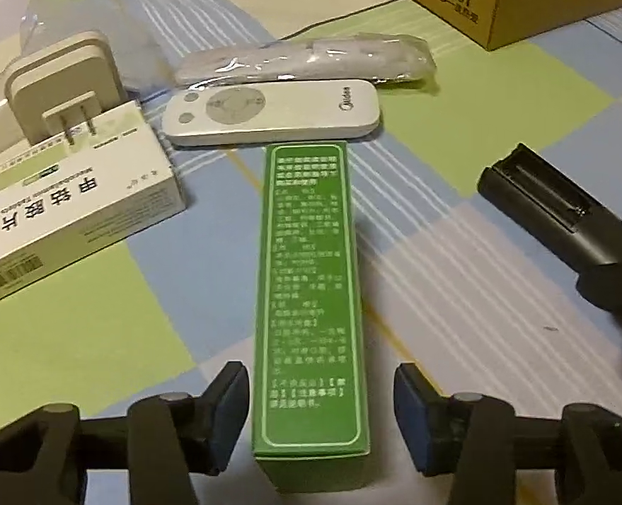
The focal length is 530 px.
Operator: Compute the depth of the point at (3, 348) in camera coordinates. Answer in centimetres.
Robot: approximately 20.5 centimetres
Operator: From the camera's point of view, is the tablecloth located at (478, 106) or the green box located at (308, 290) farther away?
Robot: the tablecloth
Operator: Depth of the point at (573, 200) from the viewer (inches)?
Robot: approximately 8.5 inches
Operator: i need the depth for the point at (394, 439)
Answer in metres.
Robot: approximately 0.179 metres
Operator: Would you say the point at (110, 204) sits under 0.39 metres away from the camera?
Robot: yes
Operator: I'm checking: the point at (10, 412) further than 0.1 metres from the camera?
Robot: yes
